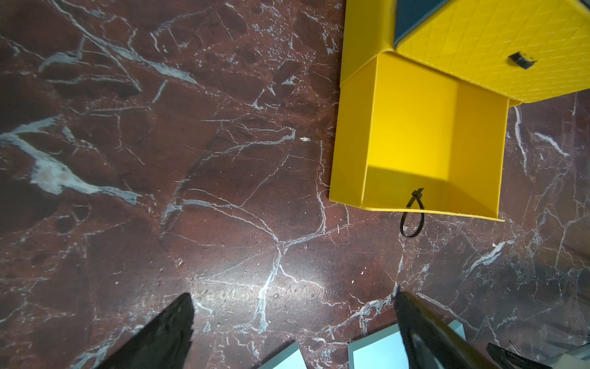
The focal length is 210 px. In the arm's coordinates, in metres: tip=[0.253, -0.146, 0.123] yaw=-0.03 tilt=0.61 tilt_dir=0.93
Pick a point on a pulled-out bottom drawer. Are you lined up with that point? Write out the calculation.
Pulled-out bottom drawer: at (411, 128)
Going straight down, the gripper lands at: (250, 242)
Error right in the image ≈ 0.198 m
Error up in the image ≈ 0.120 m
Image right, in the arm's axes = (cos(yaw), sin(yaw)) = (cos(-0.03), sin(-0.03)) = (1.000, -0.030)
Image up, in the arm's axes = (-sin(yaw), cos(yaw)) = (0.030, 1.000)
Move = error right * image right + error up * image up = 0.198 * (1.000, -0.030) + 0.120 * (0.030, 1.000) = (0.202, 0.114) m
Goal = tip + move = (0.253, -0.146) + (0.202, 0.114) = (0.455, -0.032) m
Length of the move = sqrt(0.202^2 + 0.114^2) = 0.232 m
Lined up (within 0.02 m)? 0.232 >= 0.02, so no
